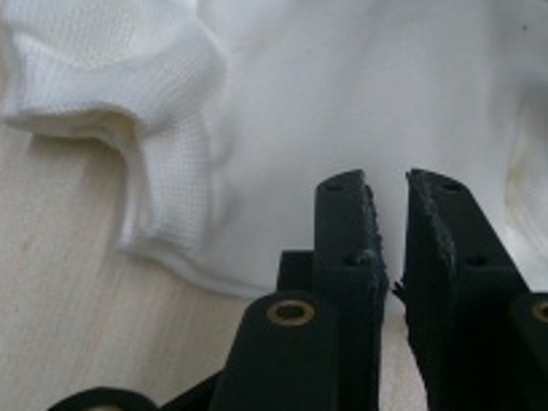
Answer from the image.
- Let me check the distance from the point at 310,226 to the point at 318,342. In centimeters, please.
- 7.2 cm
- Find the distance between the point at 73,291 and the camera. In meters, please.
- 0.135 m
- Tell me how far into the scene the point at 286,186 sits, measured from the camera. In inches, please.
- 5.5 in
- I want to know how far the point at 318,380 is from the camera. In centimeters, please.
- 5.7 cm
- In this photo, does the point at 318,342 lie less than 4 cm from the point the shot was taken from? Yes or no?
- no
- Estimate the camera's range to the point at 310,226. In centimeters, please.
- 13.3 cm
